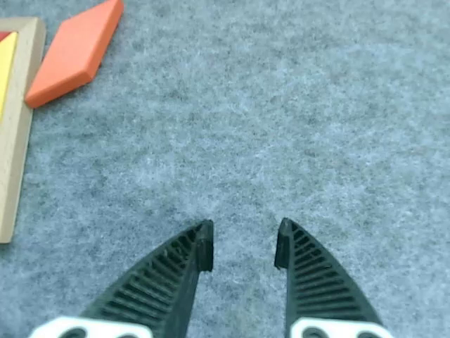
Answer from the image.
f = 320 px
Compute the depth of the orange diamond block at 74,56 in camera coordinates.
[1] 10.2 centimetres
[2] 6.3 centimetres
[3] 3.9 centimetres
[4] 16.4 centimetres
[4]
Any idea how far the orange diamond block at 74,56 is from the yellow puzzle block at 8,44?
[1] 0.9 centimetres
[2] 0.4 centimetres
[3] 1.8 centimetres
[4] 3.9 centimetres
[4]
